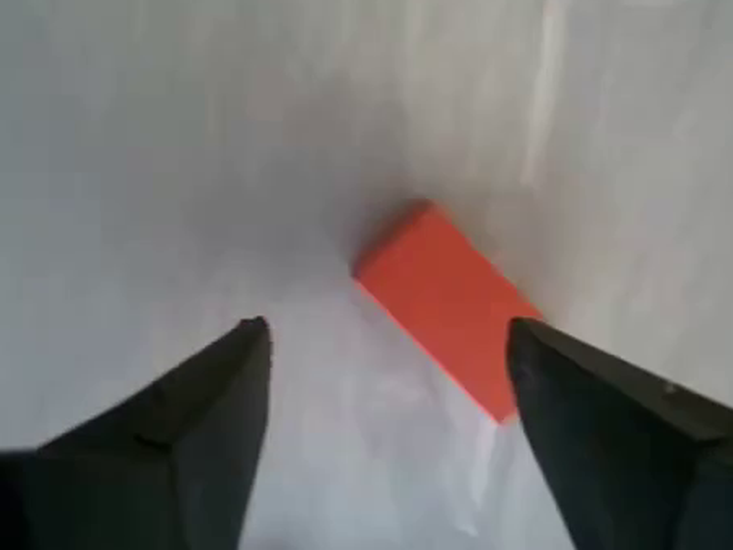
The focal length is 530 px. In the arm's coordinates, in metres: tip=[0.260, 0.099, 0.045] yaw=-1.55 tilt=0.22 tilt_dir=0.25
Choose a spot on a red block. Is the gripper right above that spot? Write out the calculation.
Red block: pixel (434, 282)
Where the gripper would land: (381, 312)
Error right in the image ~ 0.014 m
Error up in the image ~ 0.008 m
Image right, in the arm's axes = (cos(yaw), sin(yaw)) = (cos(-1.55), sin(-1.55)) = (0.021, -1.000)
Image up, in the arm's axes = (-sin(yaw), cos(yaw)) = (1.000, 0.021)
Move = error right * image right + error up * image up = 0.014 * (0.021, -1.000) + 0.008 * (1.000, 0.021) = (0.008, -0.014) m
Target = tip + move = (0.260, 0.099) + (0.008, -0.014) = (0.268, 0.085) m
Distance to move = sqrt(0.008**2 + (-0.014)**2) = 0.016 m
Lined up (within 0.02 m)? 0.016 < 0.02, so yes
